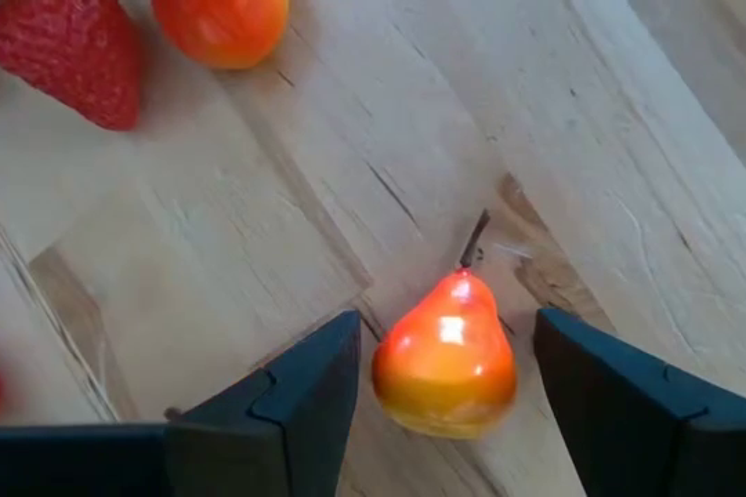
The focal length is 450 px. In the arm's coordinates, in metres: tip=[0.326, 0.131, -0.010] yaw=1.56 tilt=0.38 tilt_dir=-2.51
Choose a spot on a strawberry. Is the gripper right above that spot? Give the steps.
Strawberry: at (65, 55)
Going straight down, the gripper lands at: (455, 325)
Gap right in the image ≈ -0.087 m
Gap up in the image ≈ 0.063 m
Image right, in the arm's axes = (cos(yaw), sin(yaw)) = (cos(1.56), sin(1.56)) = (0.011, 1.000)
Image up, in the arm's axes = (-sin(yaw), cos(yaw)) = (-1.000, 0.011)
Move = gap right × image right + gap up × image up = -0.087 × (0.011, 1.000) + 0.063 × (-1.000, 0.011) = (-0.064, -0.086) m
Goal = tip + move = (0.326, 0.131) + (-0.064, -0.086) = (0.262, 0.045) m
Distance to move = √((-0.064)² + (-0.086)²) = 0.107 m
Lined up (within 0.02 m)? 0.107 ≥ 0.02, so no
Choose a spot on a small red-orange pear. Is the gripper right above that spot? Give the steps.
Small red-orange pear: at (444, 372)
Going straight down, the gripper lands at: (455, 325)
Gap right in the image ≈ 0.000 m
Gap up in the image ≈ -0.006 m
Image right, in the arm's axes = (cos(yaw), sin(yaw)) = (cos(1.56), sin(1.56)) = (0.011, 1.000)
Image up, in the arm's axes = (-sin(yaw), cos(yaw)) = (-1.000, 0.011)
Move = gap right × image right + gap up × image up = 0.000 × (0.011, 1.000) + (-0.006) × (-1.000, 0.011) = (0.006, 0.000) m
Goal = tip + move = (0.326, 0.131) + (0.006, 0.000) = (0.332, 0.131) m
Distance to move = √(0.006² + 0.000²) = 0.006 m
Lined up (within 0.02 m)? 0.006 < 0.02, so yes
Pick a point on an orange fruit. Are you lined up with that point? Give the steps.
Orange fruit: at (221, 25)
Going straight down, the gripper lands at: (455, 325)
Gap right in the image ≈ -0.051 m
Gap up in the image ≈ 0.069 m
Image right, in the arm's axes = (cos(yaw), sin(yaw)) = (cos(1.56), sin(1.56)) = (0.011, 1.000)
Image up, in the arm's axes = (-sin(yaw), cos(yaw)) = (-1.000, 0.011)
Move = gap right × image right + gap up × image up = -0.051 × (0.011, 1.000) + 0.069 × (-1.000, 0.011) = (-0.070, -0.050) m
Goal = tip + move = (0.326, 0.131) + (-0.070, -0.050) = (0.256, 0.081) m
Distance to move = √((-0.070)² + (-0.050)²) = 0.086 m
Lined up (within 0.02 m)? 0.086 ≥ 0.02, so no
